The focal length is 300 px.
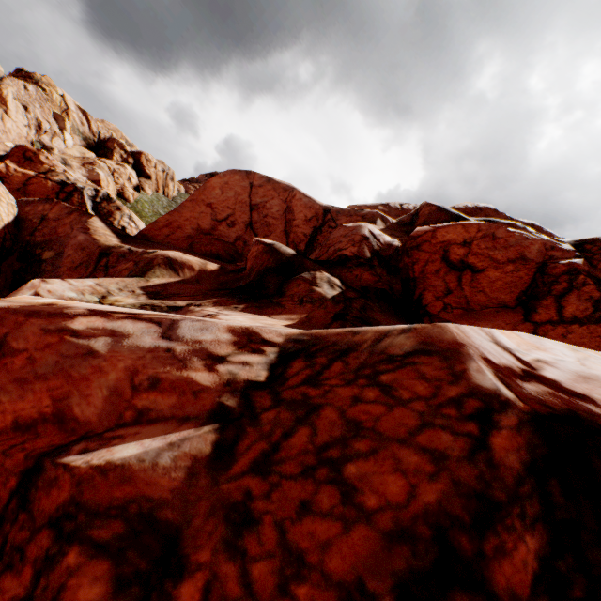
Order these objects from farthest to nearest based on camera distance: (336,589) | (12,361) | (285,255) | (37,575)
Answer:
(285,255) → (12,361) → (37,575) → (336,589)

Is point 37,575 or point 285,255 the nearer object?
point 37,575

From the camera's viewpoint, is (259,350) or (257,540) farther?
(259,350)

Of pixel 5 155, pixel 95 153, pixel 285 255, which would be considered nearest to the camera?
pixel 285 255

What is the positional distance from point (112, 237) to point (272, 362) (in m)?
17.9

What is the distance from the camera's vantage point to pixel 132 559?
9.35ft

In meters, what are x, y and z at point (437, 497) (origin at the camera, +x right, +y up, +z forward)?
(1.23, -1.78, 2.71)

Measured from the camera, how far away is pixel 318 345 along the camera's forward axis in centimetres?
516

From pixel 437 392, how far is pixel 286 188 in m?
26.8

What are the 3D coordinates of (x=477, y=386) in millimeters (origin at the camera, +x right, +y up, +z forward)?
(2065, -1002, 3506)

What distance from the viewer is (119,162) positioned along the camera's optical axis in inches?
1892

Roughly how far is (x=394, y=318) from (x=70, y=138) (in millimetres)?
50223

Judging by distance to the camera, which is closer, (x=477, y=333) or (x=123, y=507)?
(x=123, y=507)

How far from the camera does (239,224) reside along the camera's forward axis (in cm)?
2644

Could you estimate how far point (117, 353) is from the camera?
4449 millimetres

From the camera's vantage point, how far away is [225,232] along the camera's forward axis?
86.3 feet

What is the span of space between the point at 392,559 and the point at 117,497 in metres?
2.71

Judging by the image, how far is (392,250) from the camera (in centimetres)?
1747

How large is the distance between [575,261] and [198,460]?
15.1 metres

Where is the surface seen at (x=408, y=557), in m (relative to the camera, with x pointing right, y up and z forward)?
(0.88, -2.09, 2.45)

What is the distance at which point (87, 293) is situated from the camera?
35.8 ft

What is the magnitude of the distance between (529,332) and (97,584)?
13.4m

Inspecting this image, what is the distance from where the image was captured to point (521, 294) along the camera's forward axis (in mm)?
12016
